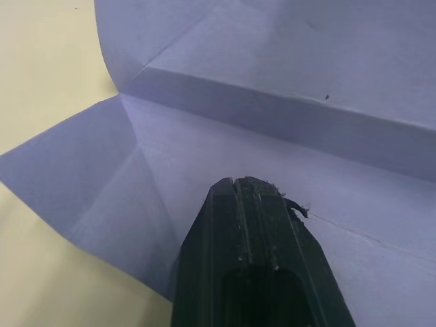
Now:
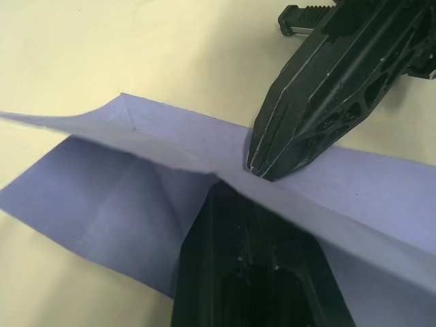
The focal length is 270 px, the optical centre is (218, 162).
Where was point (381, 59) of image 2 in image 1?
moved
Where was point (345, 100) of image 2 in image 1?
moved
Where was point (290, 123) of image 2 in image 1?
moved
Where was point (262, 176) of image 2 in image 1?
moved
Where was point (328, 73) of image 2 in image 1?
moved
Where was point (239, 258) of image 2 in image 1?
on the gripper
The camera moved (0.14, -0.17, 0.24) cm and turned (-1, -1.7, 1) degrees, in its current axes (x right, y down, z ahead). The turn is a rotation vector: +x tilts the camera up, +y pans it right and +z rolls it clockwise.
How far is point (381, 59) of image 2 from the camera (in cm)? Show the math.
In image 1: it moved, so can't triangulate
Estimated depth ≈ 7.5 cm
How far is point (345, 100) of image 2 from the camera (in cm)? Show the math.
In image 1: it moved, so can't triangulate
Estimated depth ≈ 7.6 cm
